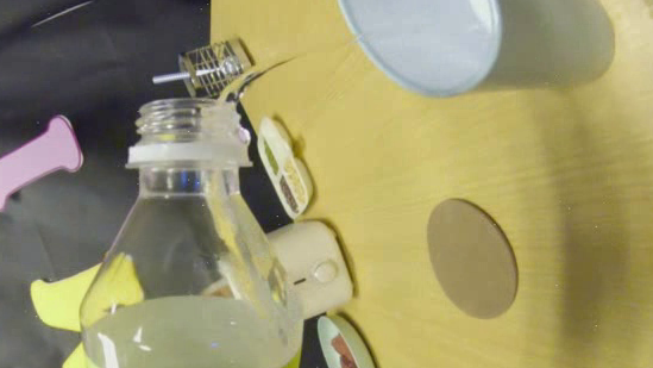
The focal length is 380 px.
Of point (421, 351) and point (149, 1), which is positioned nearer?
point (421, 351)

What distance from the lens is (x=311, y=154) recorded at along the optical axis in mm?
599

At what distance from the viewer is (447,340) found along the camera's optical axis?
38.5cm

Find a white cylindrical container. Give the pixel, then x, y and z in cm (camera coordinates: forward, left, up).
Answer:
[316,264], at (53.4, 1.2, -12.9)

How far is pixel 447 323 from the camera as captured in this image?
38.1 centimetres

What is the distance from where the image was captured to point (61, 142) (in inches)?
27.21

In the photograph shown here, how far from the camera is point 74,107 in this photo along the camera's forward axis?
2.320ft

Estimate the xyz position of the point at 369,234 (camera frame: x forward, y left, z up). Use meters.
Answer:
(0.516, -0.059, -0.074)

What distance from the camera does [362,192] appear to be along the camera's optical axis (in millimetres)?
498

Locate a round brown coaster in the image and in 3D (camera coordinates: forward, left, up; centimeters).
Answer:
[471, 259], at (32.7, -13.7, -6.7)

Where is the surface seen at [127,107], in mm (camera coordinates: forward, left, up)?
(735, 405, 206)

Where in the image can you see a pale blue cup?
[459,2]

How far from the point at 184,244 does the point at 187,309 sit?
0.018m

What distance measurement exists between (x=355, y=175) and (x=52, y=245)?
0.656 metres

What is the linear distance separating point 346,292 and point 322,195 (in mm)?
177

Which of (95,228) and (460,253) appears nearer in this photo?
(460,253)

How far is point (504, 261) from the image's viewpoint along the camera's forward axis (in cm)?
28.5

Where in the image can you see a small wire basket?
(215, 66)

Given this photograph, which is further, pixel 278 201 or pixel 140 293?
pixel 278 201

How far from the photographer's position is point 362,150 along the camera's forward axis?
1.492 feet

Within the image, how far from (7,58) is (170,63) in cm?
44.1
